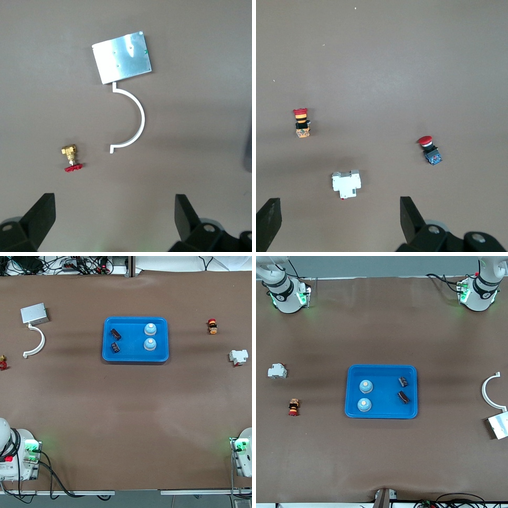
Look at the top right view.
**Report the distance the white breaker at pixel (x=344, y=184) lies ahead of the fingertips along the gripper's heading. I need it in inches. Tell me briefly.**
About 15.1 inches, forward only.

